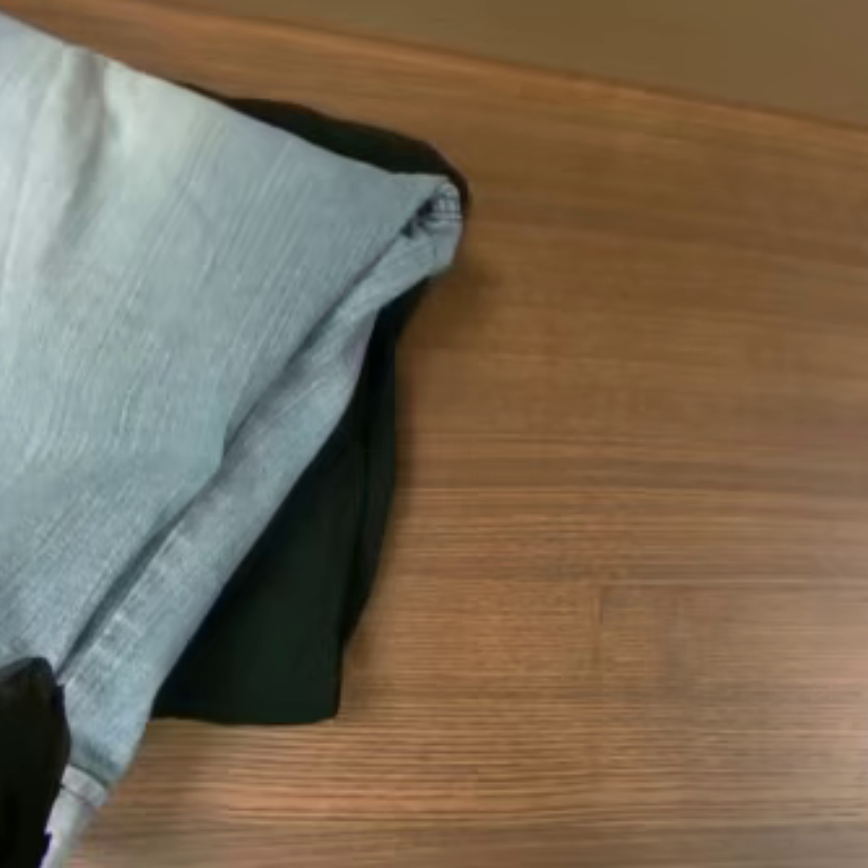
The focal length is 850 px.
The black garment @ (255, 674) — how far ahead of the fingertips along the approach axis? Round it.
6 in.

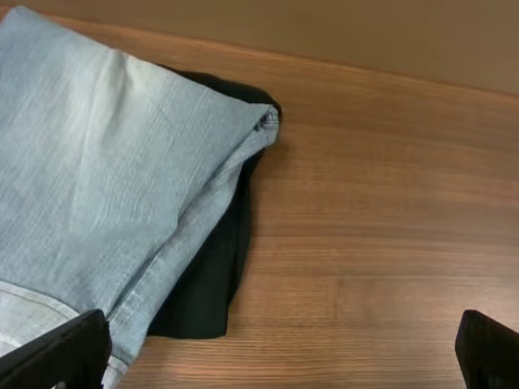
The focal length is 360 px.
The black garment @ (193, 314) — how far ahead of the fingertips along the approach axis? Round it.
6 in.

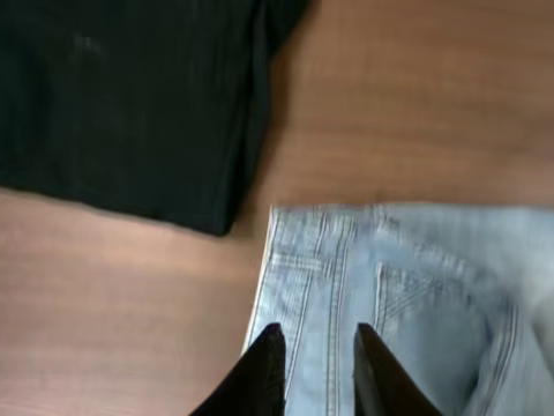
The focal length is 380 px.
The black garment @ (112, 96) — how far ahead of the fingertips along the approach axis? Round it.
9 in.

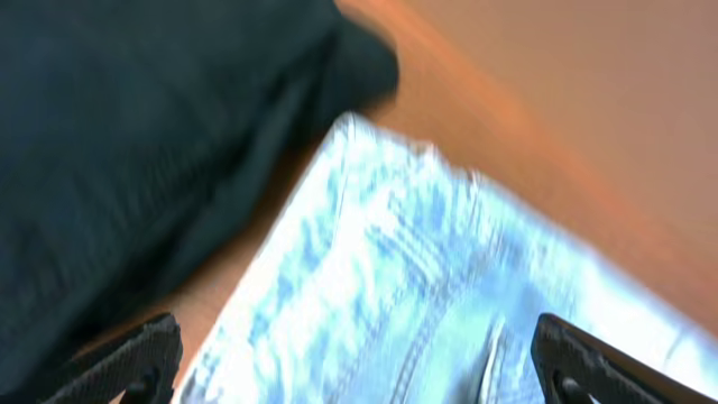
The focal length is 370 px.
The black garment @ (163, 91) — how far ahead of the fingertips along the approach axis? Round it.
3 in.

